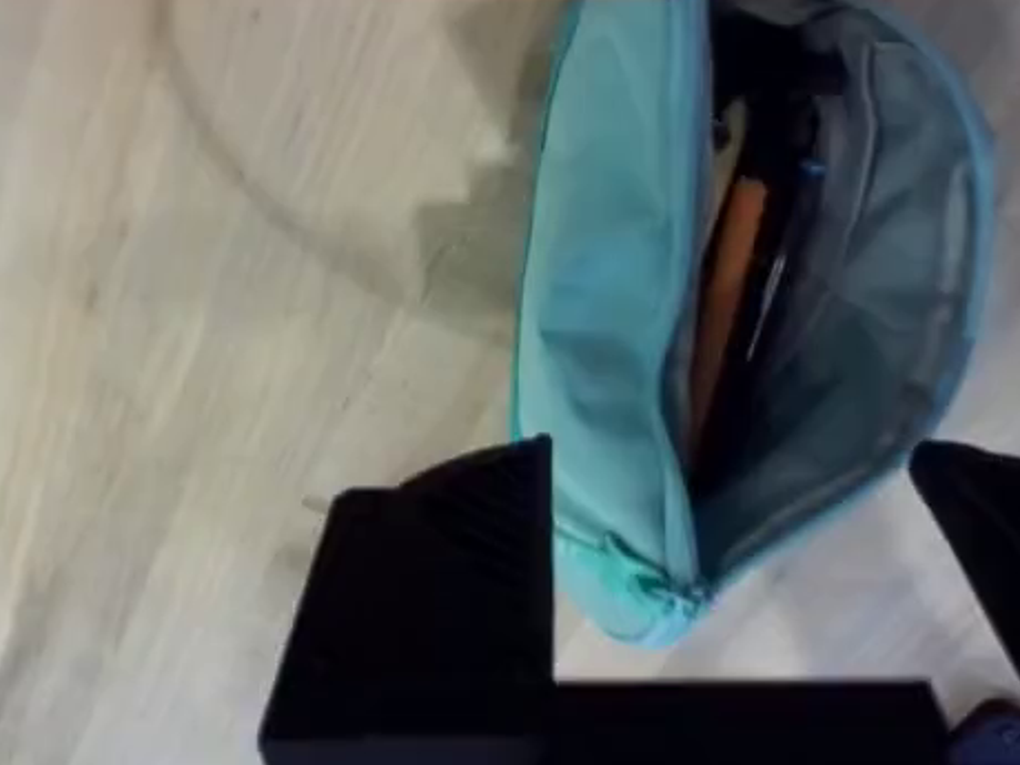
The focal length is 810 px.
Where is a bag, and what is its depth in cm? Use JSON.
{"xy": [659, 544], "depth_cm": 24.2}
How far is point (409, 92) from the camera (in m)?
0.263
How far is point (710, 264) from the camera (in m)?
0.248
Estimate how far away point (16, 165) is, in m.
0.274
